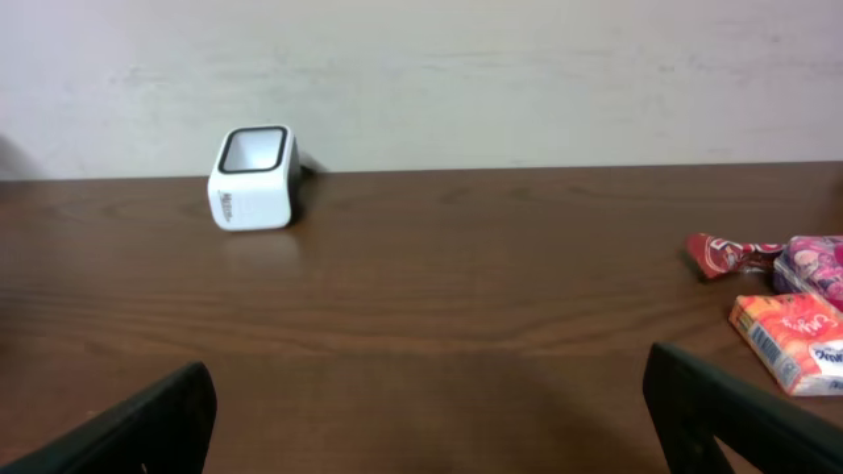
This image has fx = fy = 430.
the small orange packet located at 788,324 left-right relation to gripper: Right.
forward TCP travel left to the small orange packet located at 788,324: 6.7 in.
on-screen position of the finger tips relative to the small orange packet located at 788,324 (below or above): Below.
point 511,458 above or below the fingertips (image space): Below.
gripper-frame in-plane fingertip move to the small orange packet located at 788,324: Right: 10.0 in, then down: 4.1 in.
